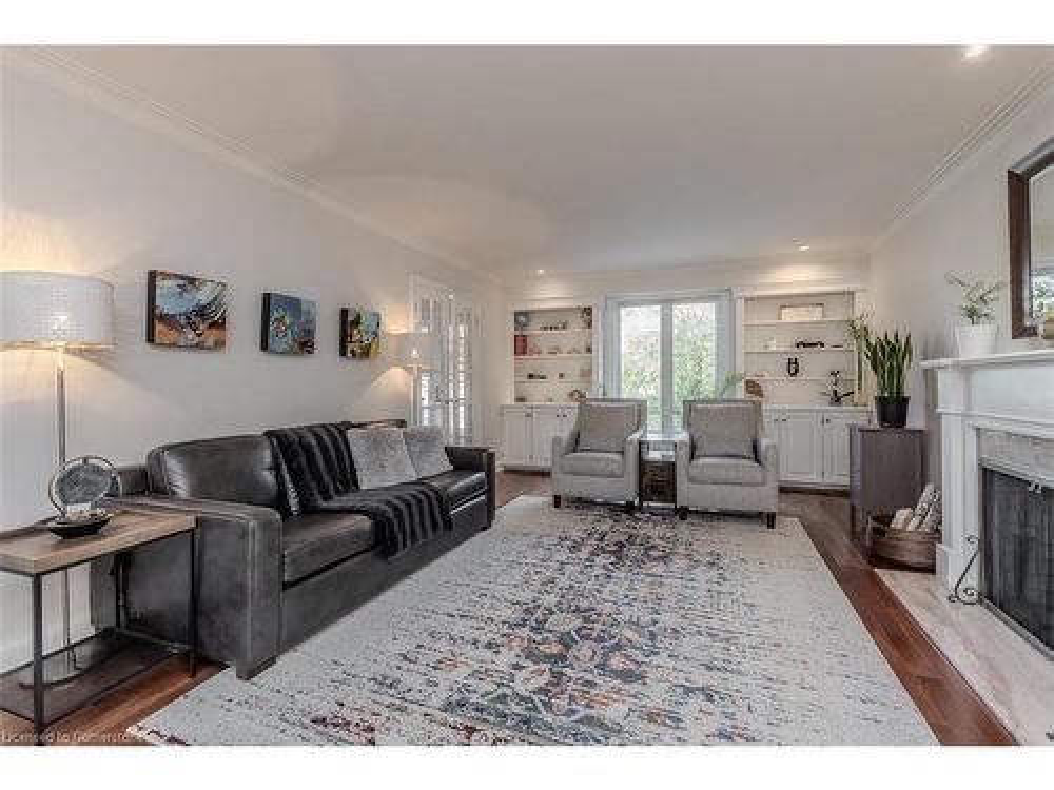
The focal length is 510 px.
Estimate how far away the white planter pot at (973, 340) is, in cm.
267.2
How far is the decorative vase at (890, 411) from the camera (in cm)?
381.6
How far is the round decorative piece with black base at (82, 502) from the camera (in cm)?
185.1
